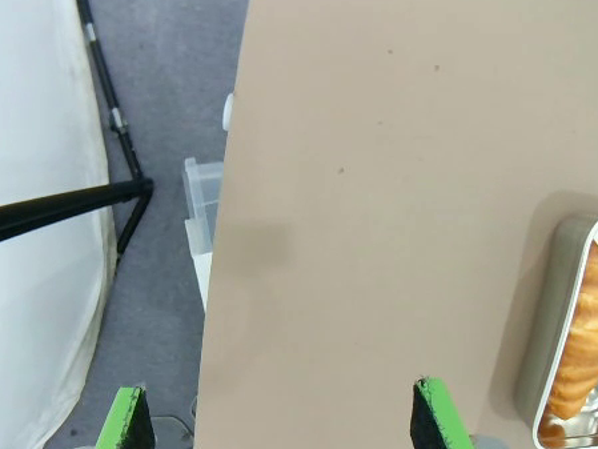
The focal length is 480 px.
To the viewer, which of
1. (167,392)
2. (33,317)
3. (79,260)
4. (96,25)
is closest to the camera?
(33,317)

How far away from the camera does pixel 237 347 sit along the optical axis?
325 mm

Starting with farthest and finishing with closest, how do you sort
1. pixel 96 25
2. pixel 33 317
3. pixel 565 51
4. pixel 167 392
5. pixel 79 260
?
pixel 167 392
pixel 96 25
pixel 79 260
pixel 33 317
pixel 565 51

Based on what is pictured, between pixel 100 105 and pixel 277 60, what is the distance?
3.294 feet

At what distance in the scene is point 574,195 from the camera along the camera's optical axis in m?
0.322

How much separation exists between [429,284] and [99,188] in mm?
630

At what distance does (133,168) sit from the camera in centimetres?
114.0

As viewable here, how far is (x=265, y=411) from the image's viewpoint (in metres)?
0.334

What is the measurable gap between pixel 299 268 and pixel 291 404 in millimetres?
103

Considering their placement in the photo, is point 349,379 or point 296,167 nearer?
point 296,167

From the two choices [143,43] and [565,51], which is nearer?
[565,51]

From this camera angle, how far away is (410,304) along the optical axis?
32.7cm

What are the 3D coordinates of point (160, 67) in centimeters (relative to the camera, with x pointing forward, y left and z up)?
(114.4, 34.7, 39.9)

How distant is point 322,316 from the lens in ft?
1.065

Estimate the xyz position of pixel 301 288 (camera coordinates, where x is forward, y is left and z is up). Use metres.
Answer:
(0.320, -0.002, -0.043)

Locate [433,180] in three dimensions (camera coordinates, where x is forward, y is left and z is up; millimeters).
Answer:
(314, -90, 30)

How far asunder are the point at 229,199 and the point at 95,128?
37.45 inches

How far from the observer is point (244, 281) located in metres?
0.317

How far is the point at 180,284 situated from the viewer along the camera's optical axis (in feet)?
3.957

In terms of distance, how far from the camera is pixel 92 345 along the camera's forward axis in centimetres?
118.6

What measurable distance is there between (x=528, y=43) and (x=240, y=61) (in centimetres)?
20.1

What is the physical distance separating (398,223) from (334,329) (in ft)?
0.279
